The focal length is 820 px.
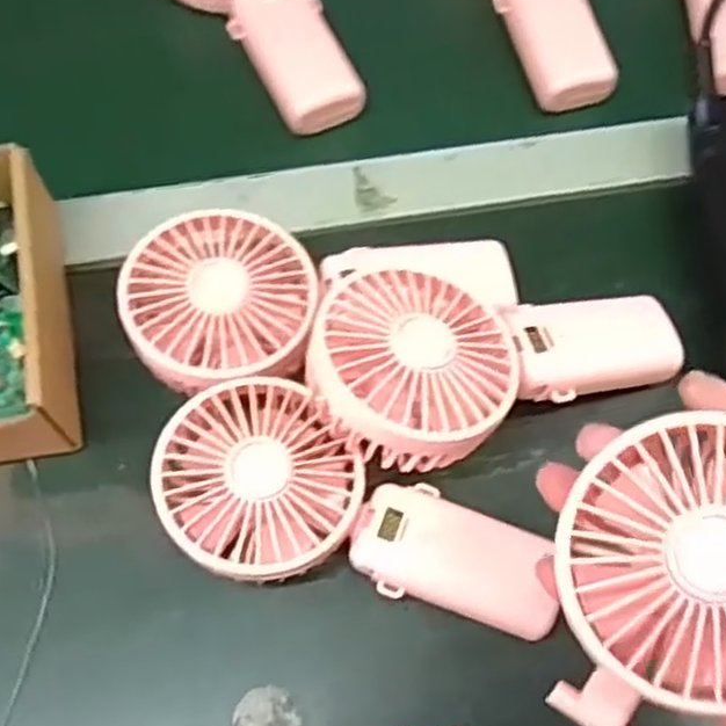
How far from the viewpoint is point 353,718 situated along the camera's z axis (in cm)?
35.3

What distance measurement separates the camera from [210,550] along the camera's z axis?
1.114 feet

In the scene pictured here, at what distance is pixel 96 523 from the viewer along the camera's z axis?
1.271 feet

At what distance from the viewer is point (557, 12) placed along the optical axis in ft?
1.65

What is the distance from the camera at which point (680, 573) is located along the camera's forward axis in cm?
22.9

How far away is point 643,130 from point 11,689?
1.400 feet

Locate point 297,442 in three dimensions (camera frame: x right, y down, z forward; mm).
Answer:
(-27, 37, 359)

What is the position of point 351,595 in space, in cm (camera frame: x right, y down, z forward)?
(-0.4, 11.0, 37.0)

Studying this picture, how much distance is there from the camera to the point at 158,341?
1.247ft

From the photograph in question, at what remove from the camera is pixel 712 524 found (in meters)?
0.23

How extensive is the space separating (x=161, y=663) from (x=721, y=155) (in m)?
0.37

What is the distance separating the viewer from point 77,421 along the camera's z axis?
401mm

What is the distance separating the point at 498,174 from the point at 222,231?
0.16 m

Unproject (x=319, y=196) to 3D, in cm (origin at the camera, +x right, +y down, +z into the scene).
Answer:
(-2.1, -8.4, 46.5)

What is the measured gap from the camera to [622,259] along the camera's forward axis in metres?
0.45
